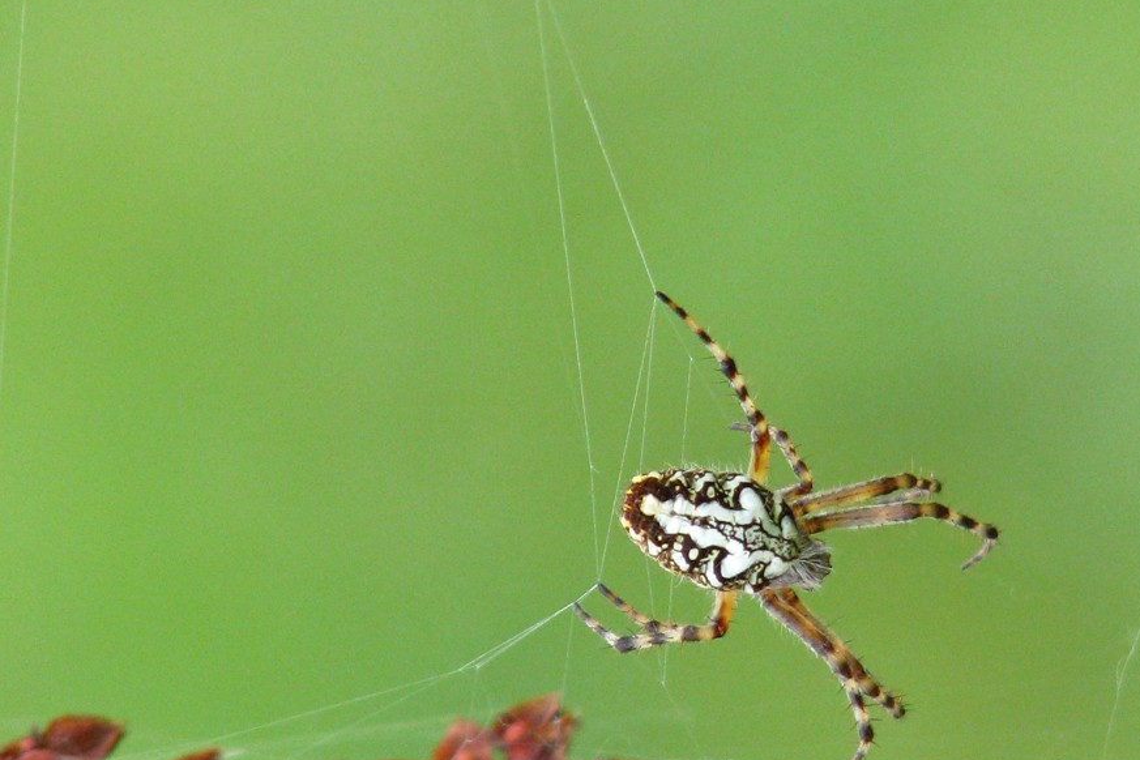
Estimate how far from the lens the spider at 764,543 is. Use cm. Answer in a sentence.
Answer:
That's 8.2 centimeters.
